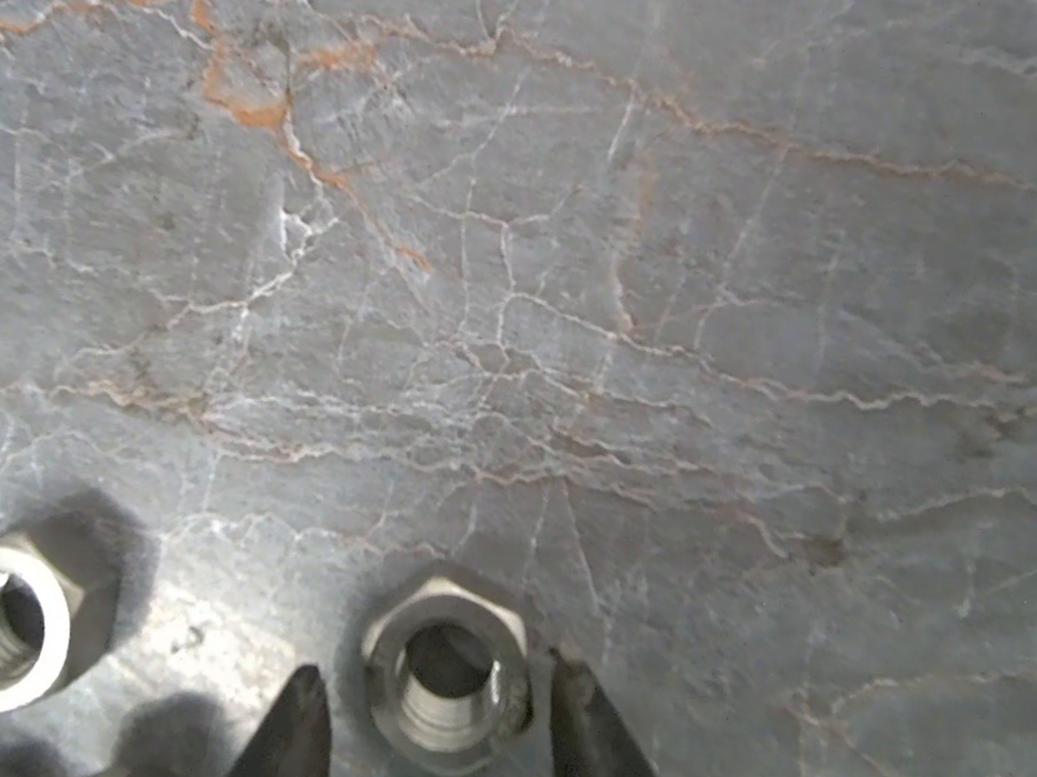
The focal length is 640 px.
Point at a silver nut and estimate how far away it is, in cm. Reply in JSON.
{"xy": [447, 684], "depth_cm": 10.2}
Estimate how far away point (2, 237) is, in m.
0.112
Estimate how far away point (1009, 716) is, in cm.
9.8
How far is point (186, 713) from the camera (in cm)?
10.6
